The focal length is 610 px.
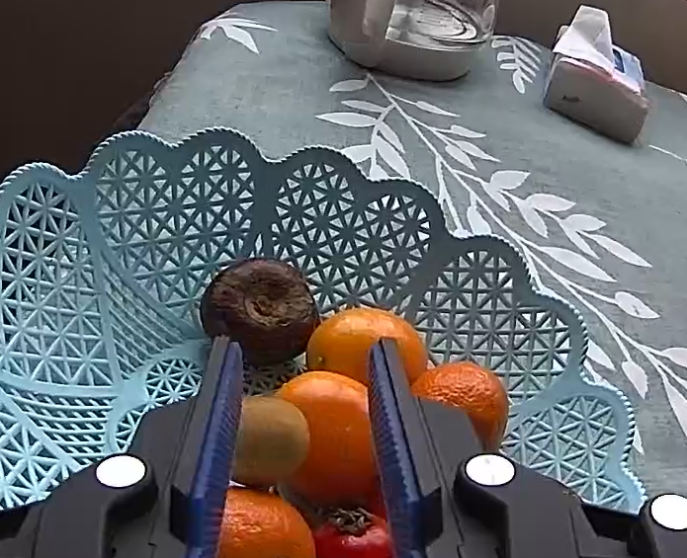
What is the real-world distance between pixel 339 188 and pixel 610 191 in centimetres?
25.0

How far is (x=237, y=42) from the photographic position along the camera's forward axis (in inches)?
17.02

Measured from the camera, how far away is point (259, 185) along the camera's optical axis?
241 millimetres

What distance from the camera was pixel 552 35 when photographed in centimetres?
71.4

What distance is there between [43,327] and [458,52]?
41.0 centimetres

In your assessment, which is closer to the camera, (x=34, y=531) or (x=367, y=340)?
(x=34, y=531)

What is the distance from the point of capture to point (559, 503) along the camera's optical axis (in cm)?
7.6

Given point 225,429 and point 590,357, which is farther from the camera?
point 590,357

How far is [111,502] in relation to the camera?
2.89 inches

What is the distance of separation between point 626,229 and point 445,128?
0.143 meters

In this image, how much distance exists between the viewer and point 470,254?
0.797 ft

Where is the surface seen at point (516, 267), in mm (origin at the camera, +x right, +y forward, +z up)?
(68, 233, 4)

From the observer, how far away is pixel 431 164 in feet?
1.215

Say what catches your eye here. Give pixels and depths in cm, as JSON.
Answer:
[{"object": "basket", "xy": [70, 271], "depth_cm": 19.3}, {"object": "orange", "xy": [334, 434], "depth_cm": 17.1}, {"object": "dark wrinkled round fruit", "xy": [260, 310], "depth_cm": 21.2}, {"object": "small fuzzy green-brown kiwi", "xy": [270, 440], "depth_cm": 15.2}]

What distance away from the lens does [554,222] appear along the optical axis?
0.358m

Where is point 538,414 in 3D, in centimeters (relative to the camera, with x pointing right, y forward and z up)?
(7.0, 20.9, -5.0)

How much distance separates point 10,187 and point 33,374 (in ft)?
0.193

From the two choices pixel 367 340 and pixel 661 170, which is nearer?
pixel 367 340
